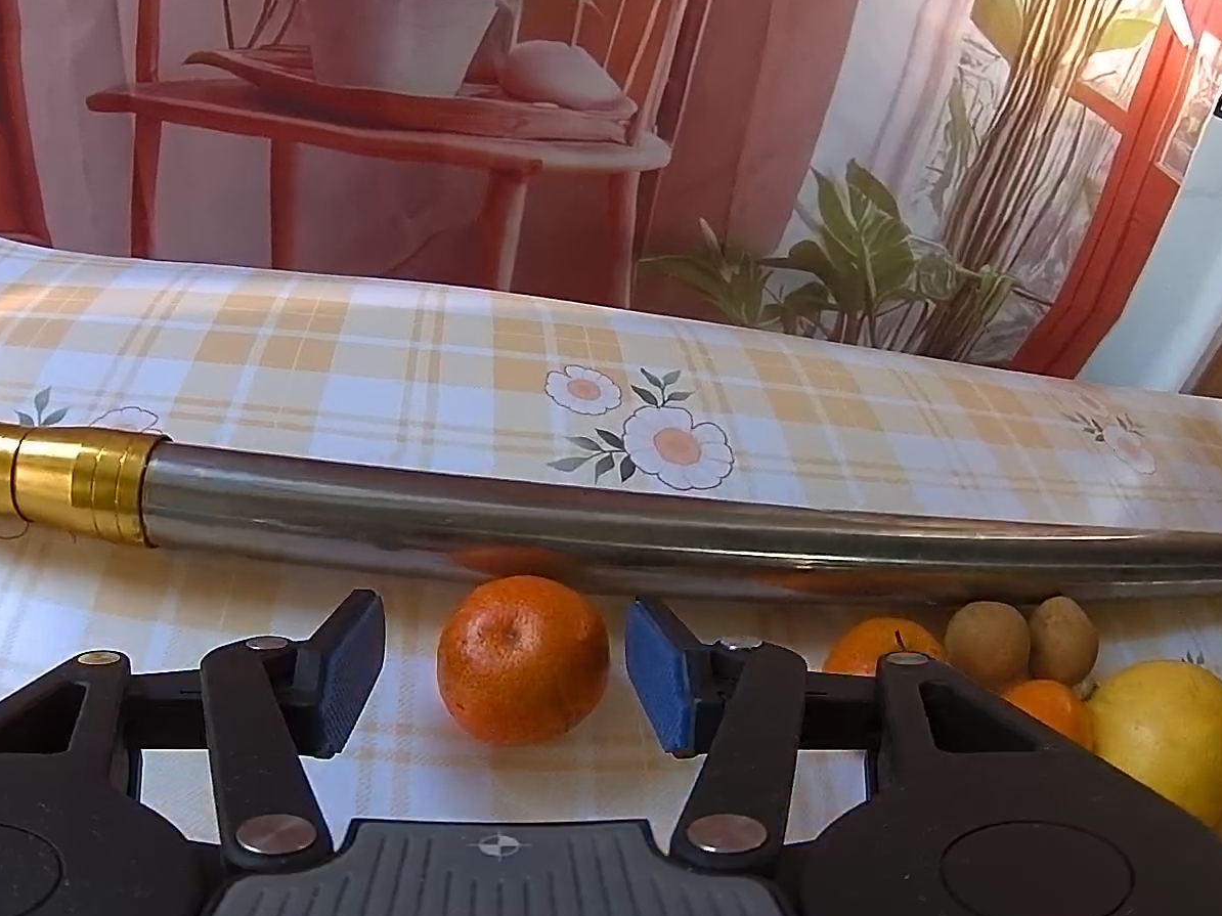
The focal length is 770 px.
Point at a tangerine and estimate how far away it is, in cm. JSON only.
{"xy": [523, 656], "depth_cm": 15.2}
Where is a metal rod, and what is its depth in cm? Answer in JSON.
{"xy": [147, 490], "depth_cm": 17.6}
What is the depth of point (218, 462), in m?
0.182
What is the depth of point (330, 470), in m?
0.186
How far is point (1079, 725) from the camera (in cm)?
14.5
